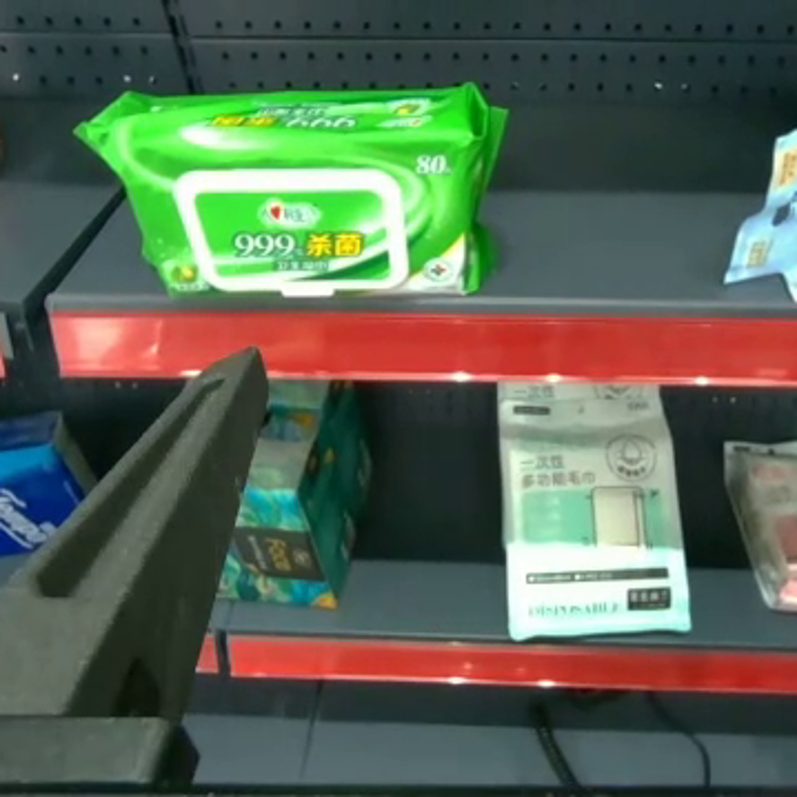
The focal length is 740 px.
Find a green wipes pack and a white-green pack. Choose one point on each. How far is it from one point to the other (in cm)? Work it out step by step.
Green wipes pack: at (307, 189), depth ≈ 36.4 cm
White-green pack: at (598, 582), depth ≈ 68.5 cm
Offset across the image ≈ 33.1 cm
Depth offset = 68.5 − 36.4 = 32.1 cm
Straight-line distance = √(offset across the image² + depth offset²) = √(33.1² + 32.1²) = 46.1 cm
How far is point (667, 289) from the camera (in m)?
0.428
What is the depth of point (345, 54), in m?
0.601
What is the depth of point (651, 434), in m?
0.736
